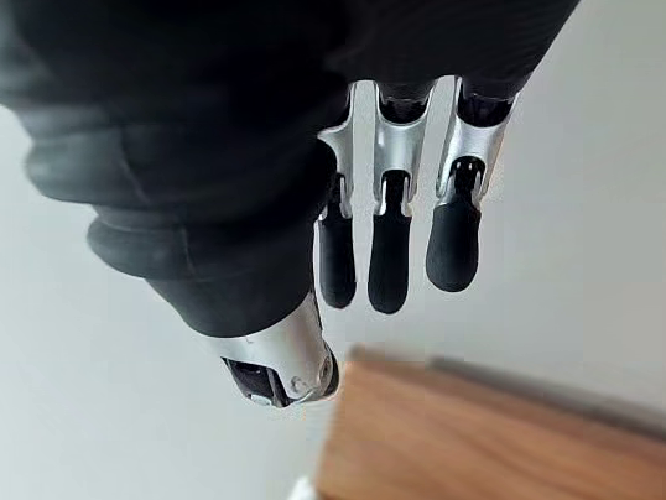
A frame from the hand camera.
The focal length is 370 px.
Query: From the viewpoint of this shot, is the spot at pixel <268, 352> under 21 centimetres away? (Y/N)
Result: Y
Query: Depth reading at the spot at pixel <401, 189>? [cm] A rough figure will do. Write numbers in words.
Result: Fifteen centimetres
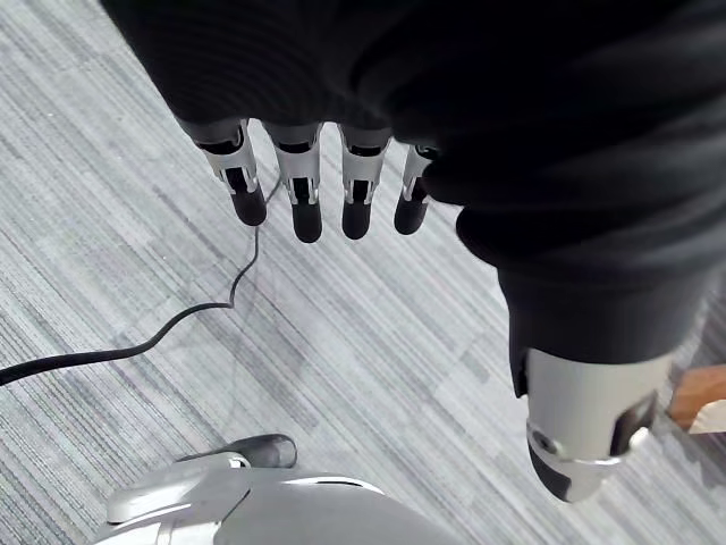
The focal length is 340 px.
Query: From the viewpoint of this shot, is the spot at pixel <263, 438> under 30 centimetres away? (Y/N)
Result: N
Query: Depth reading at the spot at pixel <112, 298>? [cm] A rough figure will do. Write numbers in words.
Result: Fifty-seven centimetres
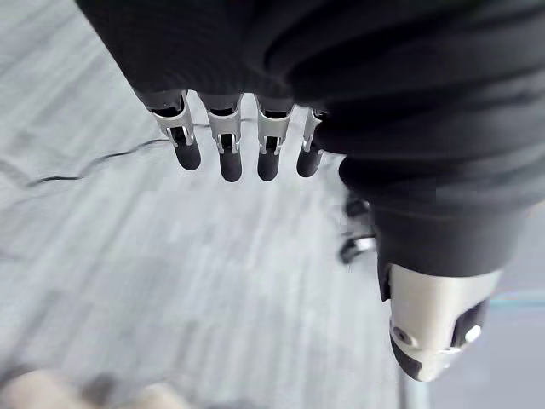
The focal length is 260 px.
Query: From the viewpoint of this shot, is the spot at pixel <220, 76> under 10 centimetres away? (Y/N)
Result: Y
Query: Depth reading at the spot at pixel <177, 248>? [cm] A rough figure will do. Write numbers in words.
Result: Seventy-two centimetres
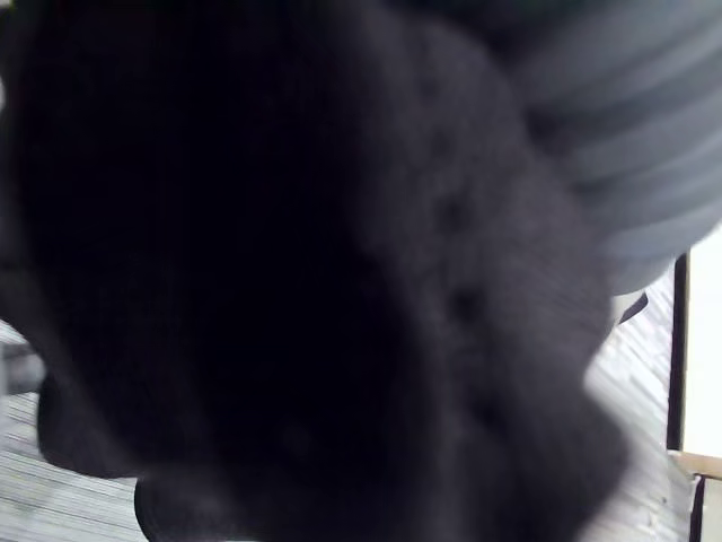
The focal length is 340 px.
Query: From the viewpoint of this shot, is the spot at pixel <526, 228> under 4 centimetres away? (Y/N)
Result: N
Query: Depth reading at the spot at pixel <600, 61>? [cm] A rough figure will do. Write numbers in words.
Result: Five centimetres
